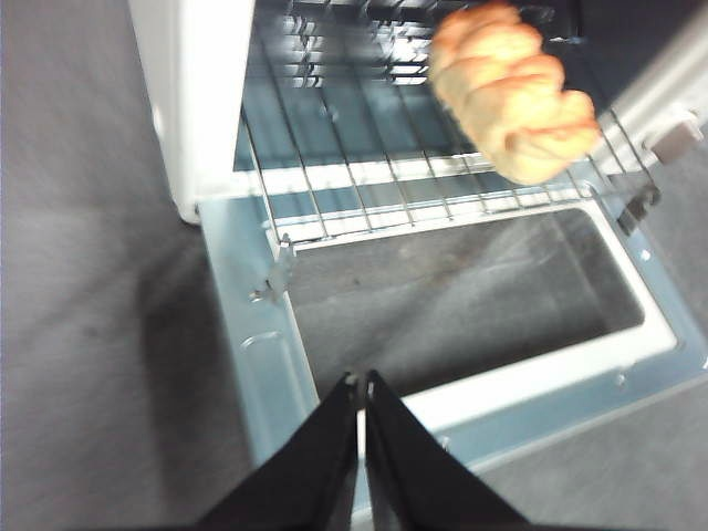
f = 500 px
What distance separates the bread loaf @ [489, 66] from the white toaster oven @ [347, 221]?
4.3 inches

